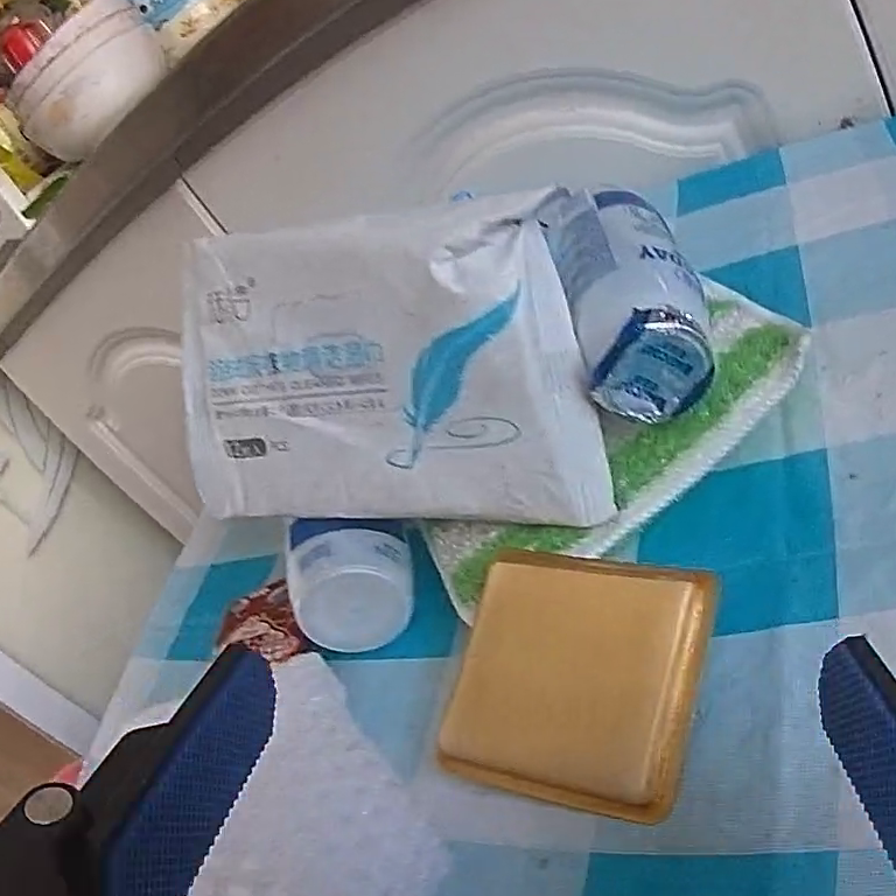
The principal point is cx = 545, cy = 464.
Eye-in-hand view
> Determine the 3D coordinates of the large white pouch in the camera frame, defined as x right, y down, z forward, and express them in mm.
(-45, -25, 192)
> Write the position of the small white bottle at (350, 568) relative to the camera as x, y, z, in mm, using the axes x right, y down, z forward.
(-60, 34, 205)
